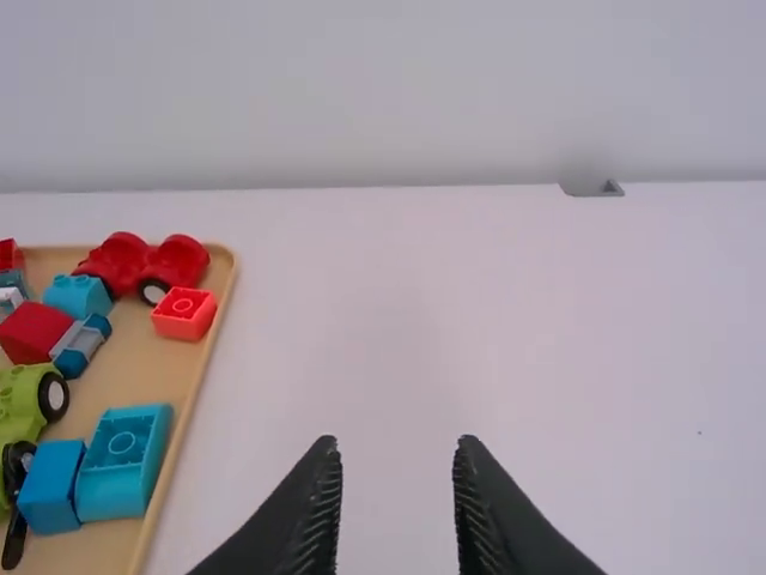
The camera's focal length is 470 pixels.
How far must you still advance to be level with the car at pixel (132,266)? 10.3 inches
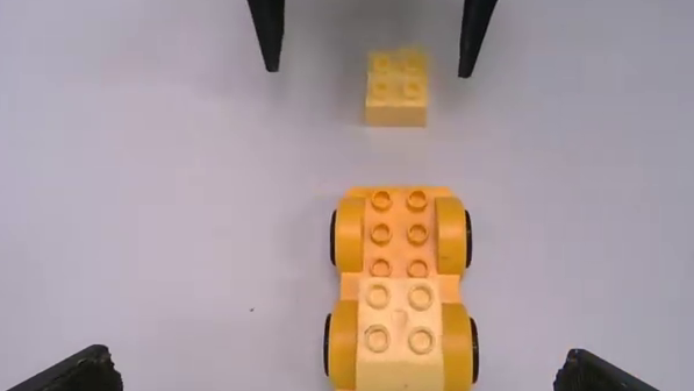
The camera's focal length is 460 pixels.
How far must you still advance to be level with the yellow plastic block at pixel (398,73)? 6.8 inches
